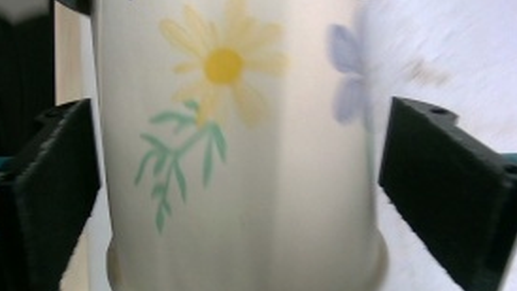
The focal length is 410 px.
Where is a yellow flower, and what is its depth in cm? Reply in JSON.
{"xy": [229, 50], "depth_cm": 7.5}
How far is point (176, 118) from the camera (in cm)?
7.9
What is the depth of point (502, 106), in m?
0.20
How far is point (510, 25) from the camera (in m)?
0.22
